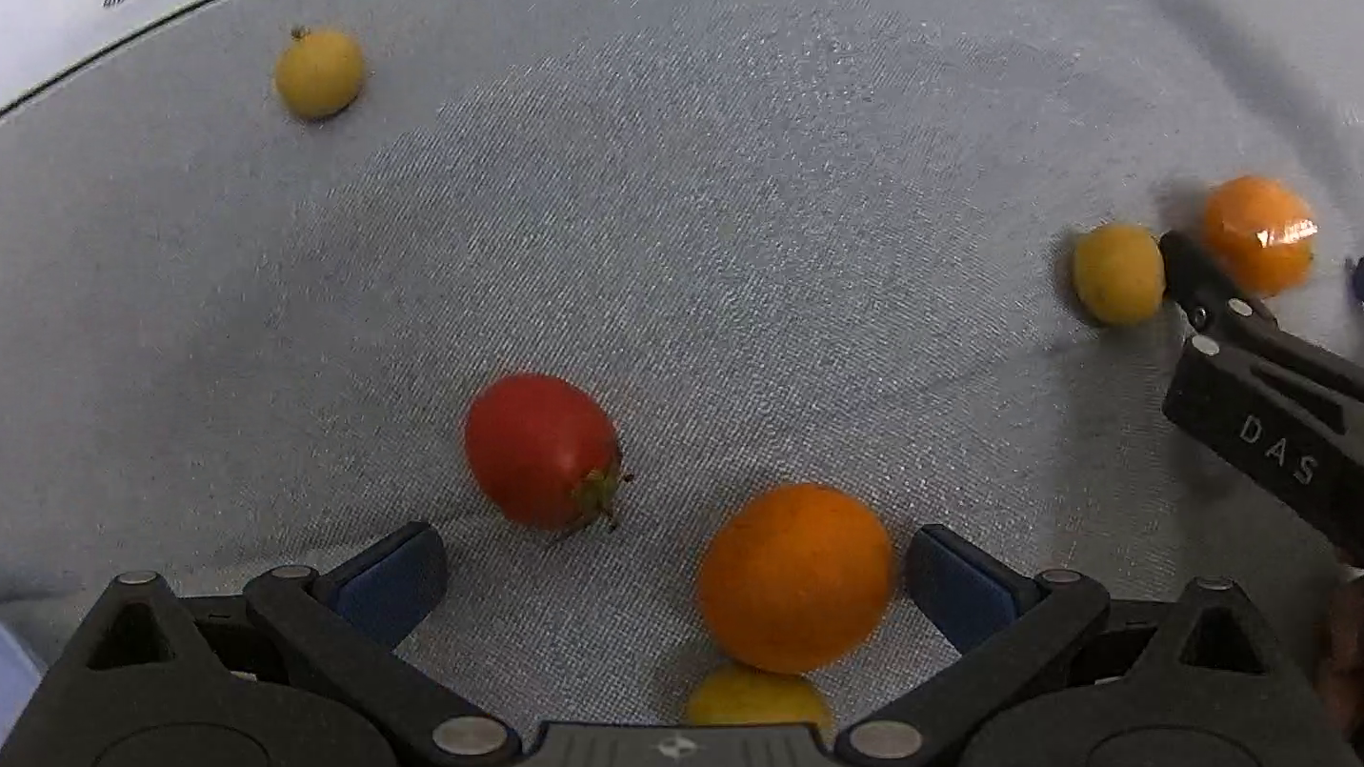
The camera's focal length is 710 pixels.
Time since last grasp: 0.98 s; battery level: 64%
[request] Quick check: width of the red tomato @ <540, 451> in cm?
[reply] 3.0
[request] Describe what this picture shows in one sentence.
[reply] Small red, orange and yellow round fruits are scattered on a grey cloth, with a dark gripper open at the bottom and another dark gripper reaching in from the right.
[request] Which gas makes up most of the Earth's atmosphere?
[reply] Nitrogen
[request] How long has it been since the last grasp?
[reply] 0.98 s
[request] check: width of the orange @ <795, 576> < 2 cm? Answer yes or no.
[reply] no
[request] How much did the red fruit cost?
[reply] I can't tell from the photo.
